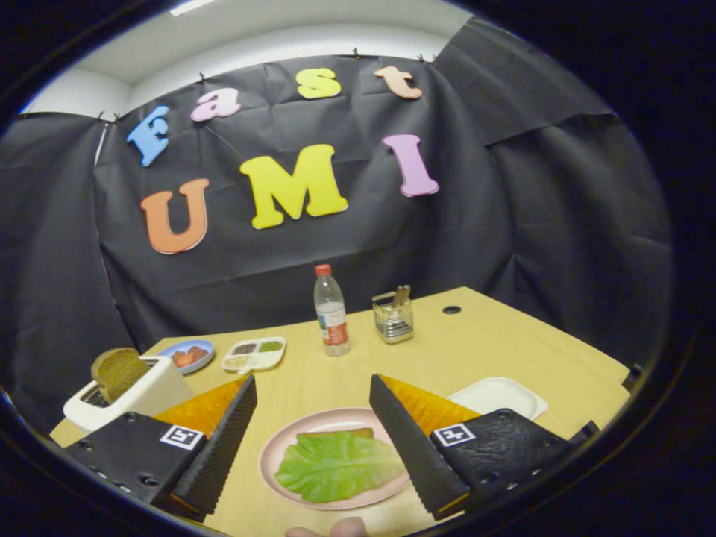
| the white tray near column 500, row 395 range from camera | 26.4 centimeters |
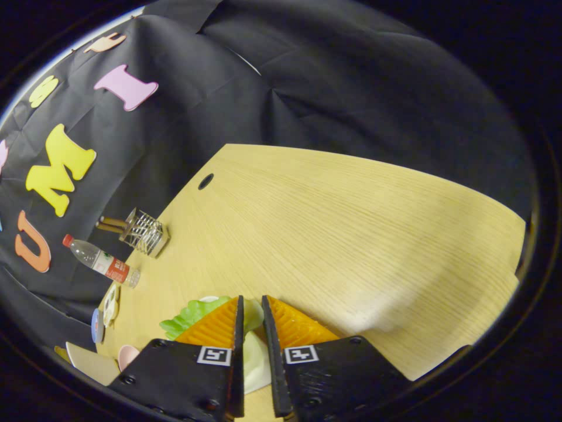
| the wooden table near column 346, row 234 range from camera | 16.0 centimeters |
